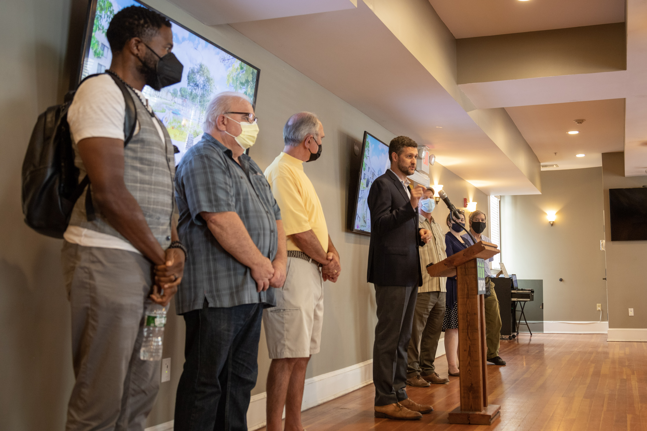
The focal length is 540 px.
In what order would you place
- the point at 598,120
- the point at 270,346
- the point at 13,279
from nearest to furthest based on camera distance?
1. the point at 13,279
2. the point at 270,346
3. the point at 598,120

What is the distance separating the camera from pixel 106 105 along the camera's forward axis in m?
1.36

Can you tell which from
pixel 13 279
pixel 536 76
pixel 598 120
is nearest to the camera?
pixel 13 279

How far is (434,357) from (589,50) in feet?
8.76

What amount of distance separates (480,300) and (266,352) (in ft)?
4.12

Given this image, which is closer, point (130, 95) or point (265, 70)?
point (130, 95)

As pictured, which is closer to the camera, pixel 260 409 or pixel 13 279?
pixel 13 279

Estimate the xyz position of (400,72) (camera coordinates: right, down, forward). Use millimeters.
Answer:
(512, -958, 3598)

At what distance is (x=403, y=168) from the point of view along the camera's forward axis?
10.7ft

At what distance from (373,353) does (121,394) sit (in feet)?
6.29

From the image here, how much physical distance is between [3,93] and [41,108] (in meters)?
0.14

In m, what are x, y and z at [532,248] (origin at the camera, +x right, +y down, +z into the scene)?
(3.94, 0.62, 10.17)

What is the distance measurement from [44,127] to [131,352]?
619 mm

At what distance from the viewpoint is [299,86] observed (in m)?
3.56

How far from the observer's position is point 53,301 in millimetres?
1897

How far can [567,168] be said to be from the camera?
32.9 ft

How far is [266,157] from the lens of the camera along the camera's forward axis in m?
3.17

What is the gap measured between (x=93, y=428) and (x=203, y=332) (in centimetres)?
51

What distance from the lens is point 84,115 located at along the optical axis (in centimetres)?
134

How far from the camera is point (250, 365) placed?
6.30ft

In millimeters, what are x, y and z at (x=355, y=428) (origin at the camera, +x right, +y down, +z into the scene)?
(172, 1134, 2869)

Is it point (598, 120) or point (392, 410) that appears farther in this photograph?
point (598, 120)

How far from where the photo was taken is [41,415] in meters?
1.82
